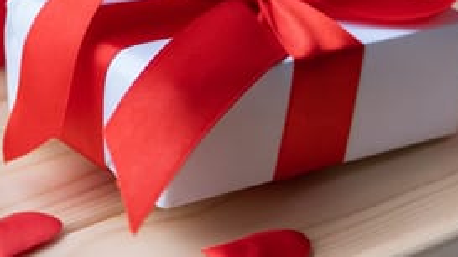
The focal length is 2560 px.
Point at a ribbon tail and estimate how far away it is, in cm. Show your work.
Position in the image: (185, 99)
Edge pixels: (121, 195), (250, 12)
Size in pixels = √((250 − 121)² + (195 − 12)²) = 224 px
Physical size ≈ 5.4 cm
Depth = focal length × physical size ÷ size in pixels = 2560 × 5.4 ÷ 224 = 61.7 cm
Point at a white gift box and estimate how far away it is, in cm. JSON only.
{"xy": [257, 120], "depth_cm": 63.3}
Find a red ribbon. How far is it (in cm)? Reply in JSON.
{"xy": [205, 37], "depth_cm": 63.5}
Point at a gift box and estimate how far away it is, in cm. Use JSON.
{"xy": [267, 98], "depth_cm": 63.2}
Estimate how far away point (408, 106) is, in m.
0.663
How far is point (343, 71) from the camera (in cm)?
64.1
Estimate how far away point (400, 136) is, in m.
0.668
